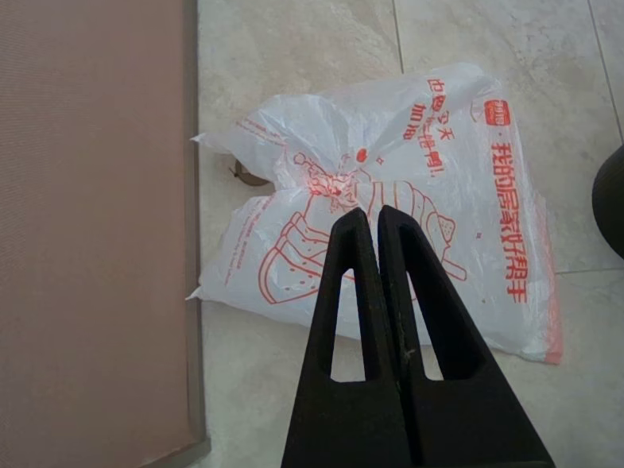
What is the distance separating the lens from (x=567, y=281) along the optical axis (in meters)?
0.682

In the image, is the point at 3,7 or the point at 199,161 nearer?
the point at 3,7

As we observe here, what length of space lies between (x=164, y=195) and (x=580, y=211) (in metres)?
0.559

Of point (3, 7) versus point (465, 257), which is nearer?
point (3, 7)

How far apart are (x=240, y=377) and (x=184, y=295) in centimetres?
13.0

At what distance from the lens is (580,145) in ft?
2.496

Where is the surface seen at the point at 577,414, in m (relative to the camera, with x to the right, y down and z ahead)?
(0.334, 0.227, 0.637)

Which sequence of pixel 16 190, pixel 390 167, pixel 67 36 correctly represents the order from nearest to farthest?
pixel 16 190 < pixel 67 36 < pixel 390 167

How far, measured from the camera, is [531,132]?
767 millimetres

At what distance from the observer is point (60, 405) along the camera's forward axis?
0.375 m

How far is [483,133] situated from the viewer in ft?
2.274

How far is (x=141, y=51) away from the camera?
58.0 centimetres

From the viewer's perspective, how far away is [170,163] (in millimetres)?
631

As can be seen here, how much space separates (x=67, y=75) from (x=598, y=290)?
661mm

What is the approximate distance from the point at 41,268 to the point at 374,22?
657mm

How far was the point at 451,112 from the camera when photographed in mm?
681

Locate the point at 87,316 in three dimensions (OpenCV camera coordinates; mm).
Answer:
(-177, 65, 417)
